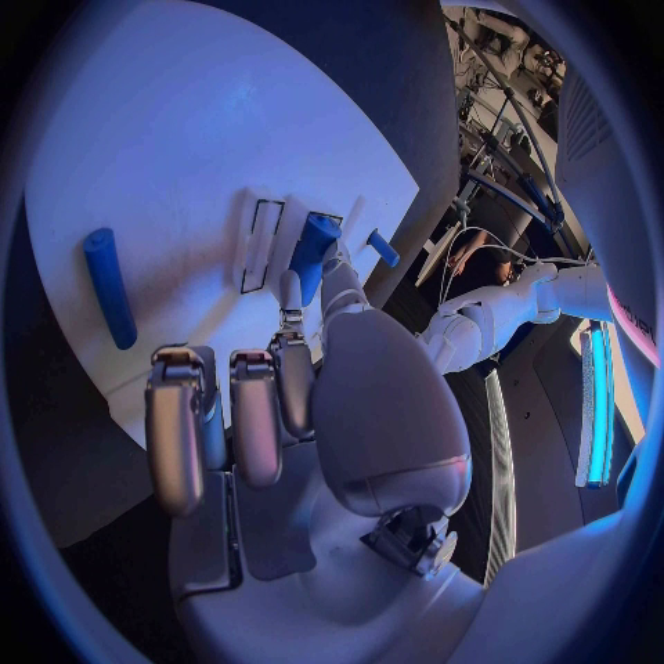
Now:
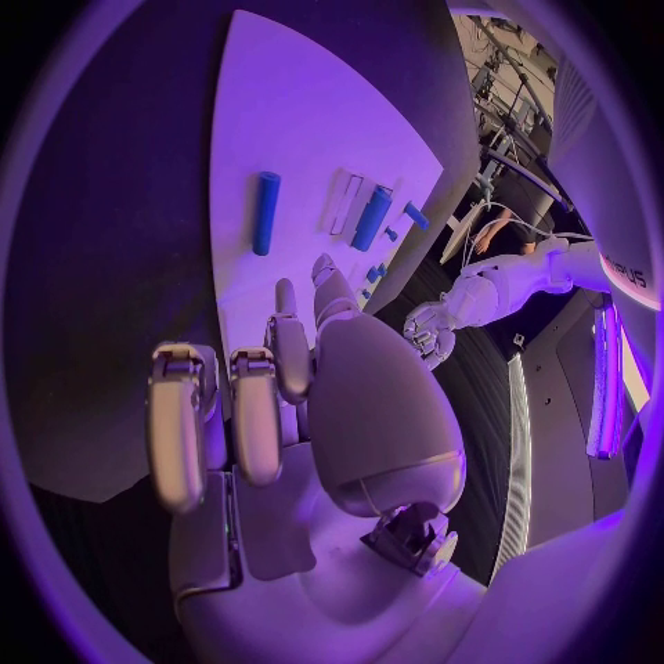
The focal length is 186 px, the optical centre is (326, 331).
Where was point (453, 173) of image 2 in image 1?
[430, 194]
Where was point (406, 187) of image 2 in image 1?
[368, 211]
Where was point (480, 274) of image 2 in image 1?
[460, 312]
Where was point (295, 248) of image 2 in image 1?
[195, 315]
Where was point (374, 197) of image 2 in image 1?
[306, 231]
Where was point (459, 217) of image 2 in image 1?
[435, 240]
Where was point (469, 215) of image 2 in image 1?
[445, 237]
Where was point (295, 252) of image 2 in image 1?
[197, 319]
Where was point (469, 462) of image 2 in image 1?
hidden
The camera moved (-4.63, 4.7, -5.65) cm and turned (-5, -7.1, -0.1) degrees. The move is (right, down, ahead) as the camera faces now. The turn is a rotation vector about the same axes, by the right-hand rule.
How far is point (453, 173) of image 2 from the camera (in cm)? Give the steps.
In image 1: (430, 194)
Lens distortion: too large to triangulate
Estimated depth ~ 31.9 cm
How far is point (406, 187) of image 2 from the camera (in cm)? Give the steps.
In image 1: (368, 211)
Lens distortion: too large to triangulate
Estimated depth ~ 22.9 cm
